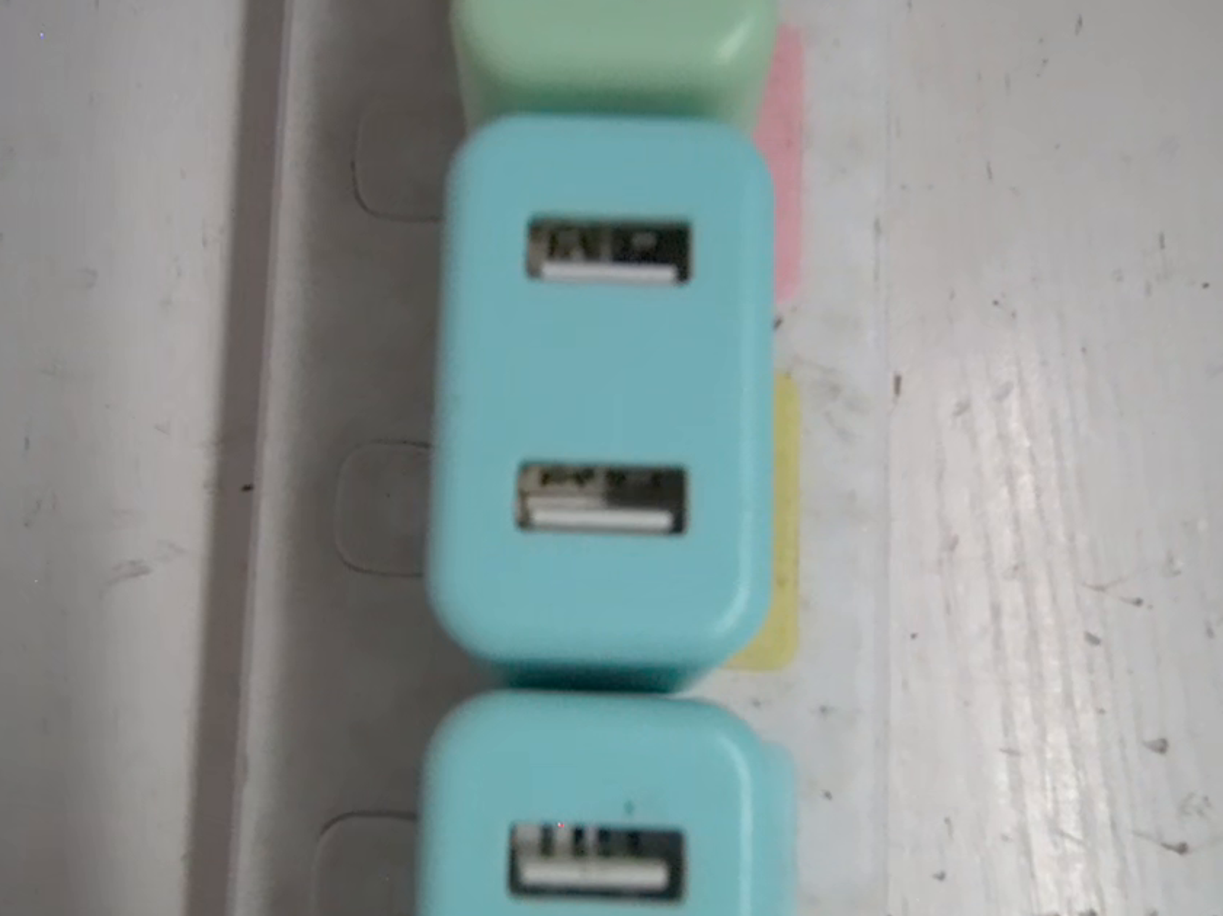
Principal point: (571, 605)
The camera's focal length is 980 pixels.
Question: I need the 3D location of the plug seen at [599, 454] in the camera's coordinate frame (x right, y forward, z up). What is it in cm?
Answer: (0.2, 6.8, 0.9)

